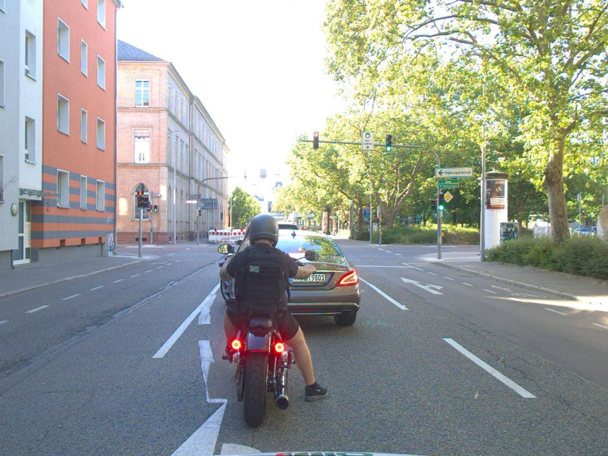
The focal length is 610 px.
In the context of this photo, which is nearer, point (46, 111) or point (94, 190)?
point (46, 111)

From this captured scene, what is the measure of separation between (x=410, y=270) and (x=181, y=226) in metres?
36.0

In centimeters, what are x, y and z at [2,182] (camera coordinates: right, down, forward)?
(-917, -131, 1847)

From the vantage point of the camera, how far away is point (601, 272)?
17402 mm

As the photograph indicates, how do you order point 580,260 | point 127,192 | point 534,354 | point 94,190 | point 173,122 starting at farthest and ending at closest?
1. point 173,122
2. point 127,192
3. point 94,190
4. point 580,260
5. point 534,354

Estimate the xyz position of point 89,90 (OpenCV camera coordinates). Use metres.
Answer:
(-9.41, -5.76, 26.78)

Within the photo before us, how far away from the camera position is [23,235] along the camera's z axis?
2088 centimetres

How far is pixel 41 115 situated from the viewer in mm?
21524

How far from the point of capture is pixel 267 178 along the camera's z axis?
51.9m

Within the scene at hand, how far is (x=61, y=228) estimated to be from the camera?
23.4 meters

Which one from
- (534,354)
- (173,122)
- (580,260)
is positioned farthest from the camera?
(173,122)

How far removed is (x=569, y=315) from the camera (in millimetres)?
11275

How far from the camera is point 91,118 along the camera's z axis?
27.0m

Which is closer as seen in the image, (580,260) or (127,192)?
(580,260)

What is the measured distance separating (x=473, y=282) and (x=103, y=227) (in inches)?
716

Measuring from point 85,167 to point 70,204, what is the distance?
7.95 feet

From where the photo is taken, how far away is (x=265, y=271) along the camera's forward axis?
4.83 metres

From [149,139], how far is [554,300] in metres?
39.8

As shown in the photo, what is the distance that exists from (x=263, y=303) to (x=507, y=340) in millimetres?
4987

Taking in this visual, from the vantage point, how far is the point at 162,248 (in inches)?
1571

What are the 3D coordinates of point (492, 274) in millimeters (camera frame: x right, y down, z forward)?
(6191, 1450, 20311)

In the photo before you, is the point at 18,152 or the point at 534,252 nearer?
the point at 18,152

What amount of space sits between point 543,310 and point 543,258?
9.79 meters
